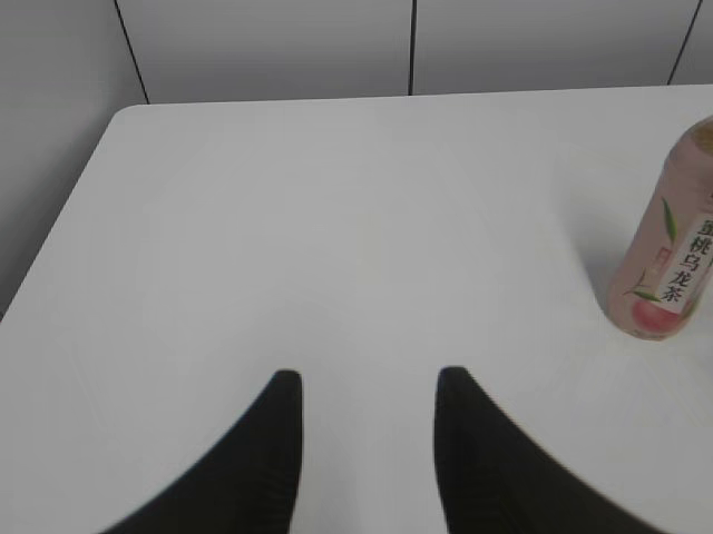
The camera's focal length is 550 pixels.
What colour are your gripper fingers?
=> They are black.
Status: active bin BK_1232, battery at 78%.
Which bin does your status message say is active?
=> Bin BK_1232
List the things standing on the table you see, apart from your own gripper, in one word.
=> Bottle
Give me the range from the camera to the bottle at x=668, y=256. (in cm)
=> 39.4
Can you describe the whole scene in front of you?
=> A mostly empty white tabletop fills the view, with a bottle bearing Chinese writing partly cut off at the right edge. Two dark gripper fingers reach in from the bottom, and a grey surface with dark vertical lines is behind the table.
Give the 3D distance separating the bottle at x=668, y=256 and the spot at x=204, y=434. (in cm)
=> 35.4
